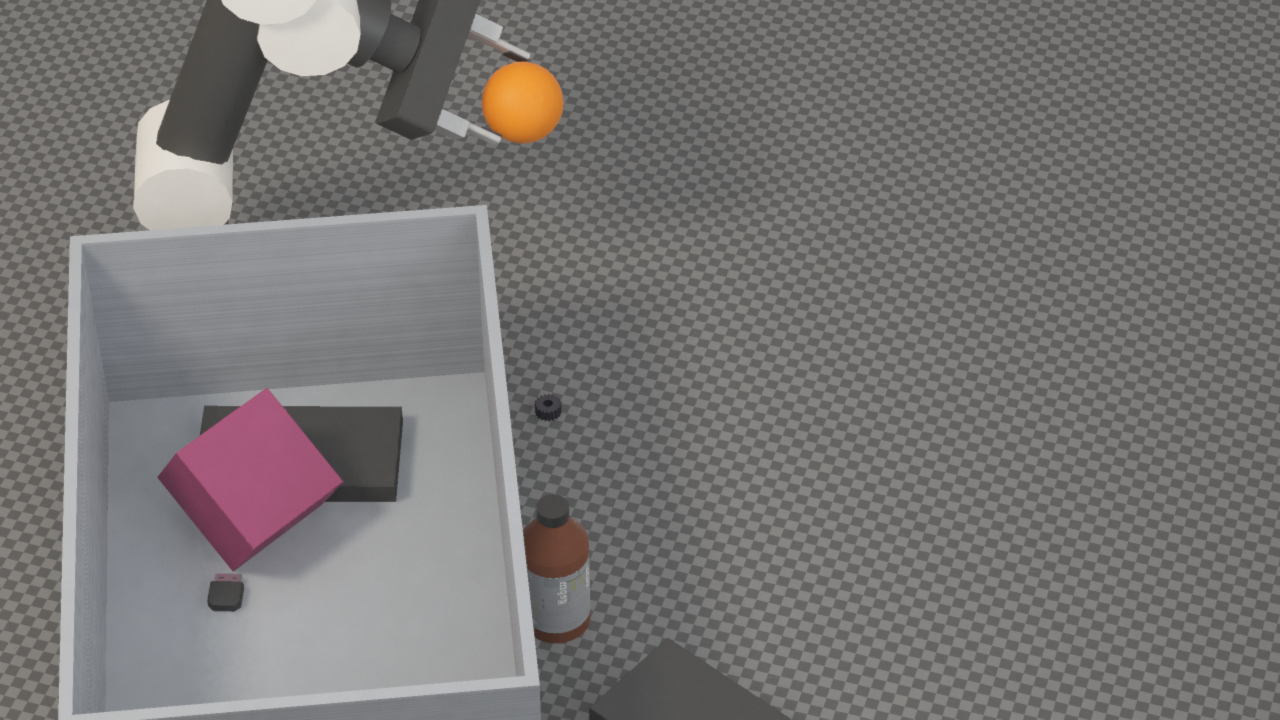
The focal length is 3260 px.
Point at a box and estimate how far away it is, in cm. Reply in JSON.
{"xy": [249, 479], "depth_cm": 306.1}
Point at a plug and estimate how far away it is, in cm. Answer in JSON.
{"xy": [226, 592], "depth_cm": 306.8}
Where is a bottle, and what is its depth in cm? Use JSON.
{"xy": [557, 572], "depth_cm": 297.2}
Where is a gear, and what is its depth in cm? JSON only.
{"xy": [548, 407], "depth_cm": 324.2}
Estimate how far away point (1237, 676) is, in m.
3.01
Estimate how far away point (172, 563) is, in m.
3.11
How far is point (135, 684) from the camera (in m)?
3.01
